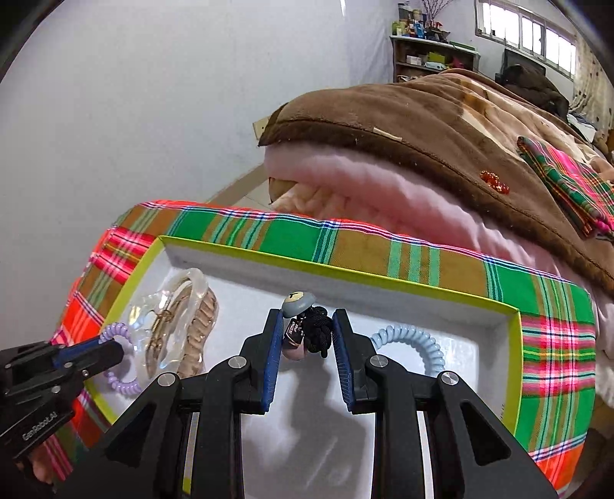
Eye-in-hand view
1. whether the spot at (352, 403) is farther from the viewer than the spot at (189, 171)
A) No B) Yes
A)
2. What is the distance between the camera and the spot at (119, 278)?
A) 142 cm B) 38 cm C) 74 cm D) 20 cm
D)
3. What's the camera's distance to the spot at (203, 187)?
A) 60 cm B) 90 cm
B)
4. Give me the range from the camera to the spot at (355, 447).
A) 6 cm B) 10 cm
B)
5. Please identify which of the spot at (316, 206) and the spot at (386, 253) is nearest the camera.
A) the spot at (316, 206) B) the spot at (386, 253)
B)
